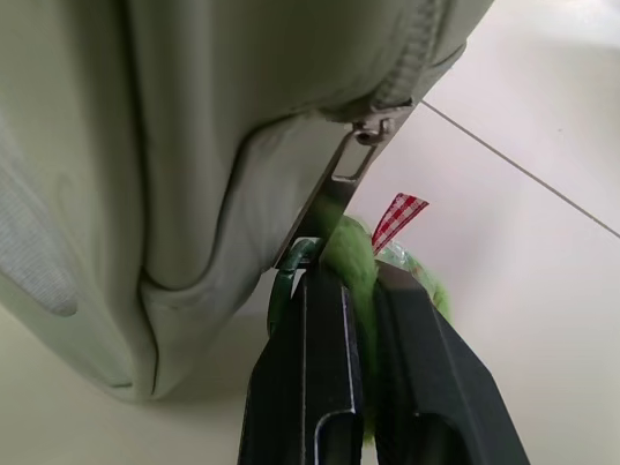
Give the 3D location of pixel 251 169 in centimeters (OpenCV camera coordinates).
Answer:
(-0.8, -0.8, 6.1)

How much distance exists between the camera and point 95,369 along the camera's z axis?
96 millimetres

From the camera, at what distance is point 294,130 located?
0.201ft

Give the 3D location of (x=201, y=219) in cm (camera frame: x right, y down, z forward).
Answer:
(-1.4, -0.2, 6.0)

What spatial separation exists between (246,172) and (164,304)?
0.02 metres

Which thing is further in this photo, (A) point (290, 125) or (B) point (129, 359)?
(B) point (129, 359)

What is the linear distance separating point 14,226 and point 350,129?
0.06 metres

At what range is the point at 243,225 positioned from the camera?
68mm

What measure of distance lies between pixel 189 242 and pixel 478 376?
0.04 metres

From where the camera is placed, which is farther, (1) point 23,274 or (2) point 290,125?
(1) point 23,274

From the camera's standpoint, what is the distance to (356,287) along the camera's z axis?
78 mm

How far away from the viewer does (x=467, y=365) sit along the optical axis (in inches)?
2.55

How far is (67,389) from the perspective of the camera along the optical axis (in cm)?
9.6

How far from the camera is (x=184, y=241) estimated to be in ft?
0.20

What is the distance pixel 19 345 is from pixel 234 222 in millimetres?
70

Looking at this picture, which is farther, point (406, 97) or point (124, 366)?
point (124, 366)

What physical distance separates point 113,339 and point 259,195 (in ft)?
0.14

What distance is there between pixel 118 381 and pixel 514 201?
169 millimetres

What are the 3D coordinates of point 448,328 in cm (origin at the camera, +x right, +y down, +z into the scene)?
(2.1, 1.5, 6.9)

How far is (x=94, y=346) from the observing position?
0.09 m

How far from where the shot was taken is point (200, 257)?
65 mm
